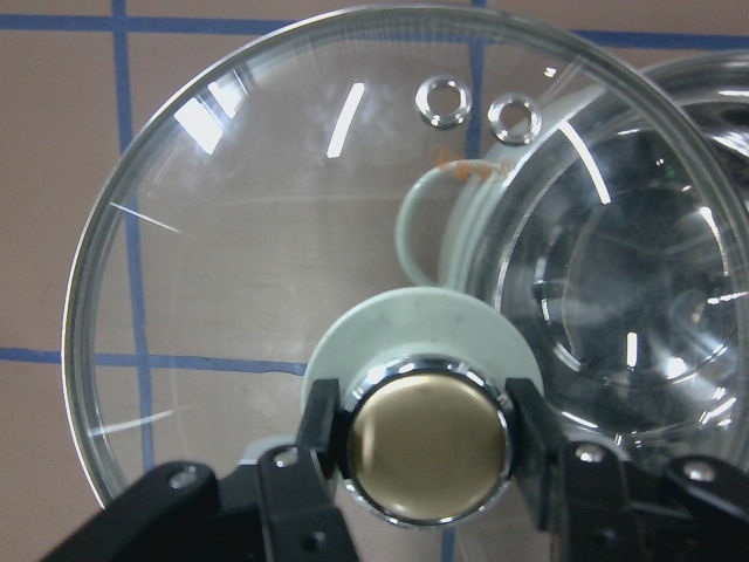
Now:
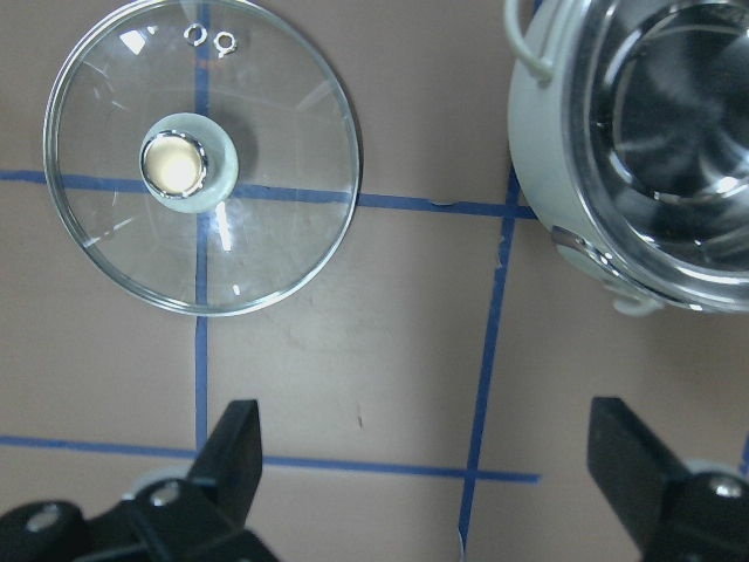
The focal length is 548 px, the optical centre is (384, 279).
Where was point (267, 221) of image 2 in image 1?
[207, 392]
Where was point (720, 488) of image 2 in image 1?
on the gripper
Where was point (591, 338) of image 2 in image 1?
hidden
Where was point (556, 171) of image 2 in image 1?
hidden
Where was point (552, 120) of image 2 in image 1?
hidden
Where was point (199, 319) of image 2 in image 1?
hidden
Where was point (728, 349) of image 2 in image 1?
hidden
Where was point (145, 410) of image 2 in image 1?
out of view
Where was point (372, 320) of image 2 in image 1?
hidden
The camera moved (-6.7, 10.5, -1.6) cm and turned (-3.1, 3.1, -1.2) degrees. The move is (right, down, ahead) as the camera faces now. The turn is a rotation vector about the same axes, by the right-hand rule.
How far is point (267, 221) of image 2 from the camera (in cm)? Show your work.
In image 1: (207, 392)
Lens distortion: small
Without the rotation = (207, 392) rotated by (3.1, -3.1, 1.2) degrees = (173, 359)
Shift in y = 359 − 221 = 138 px
Pixels from centre = 359 − 279 = 80 px
Depth = (focal length × move down − pixels from centre × move ahead) / shift = (548 × 10.5 − 80 × (-1.6)) / 138 = (5754 − (-128)) / 138 = 5882 / 138 = 42.6 cm
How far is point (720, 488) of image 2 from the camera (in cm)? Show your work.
In image 1: it moves with the camera, so can't triangulate
Depth by eye ≈ 9.8 cm
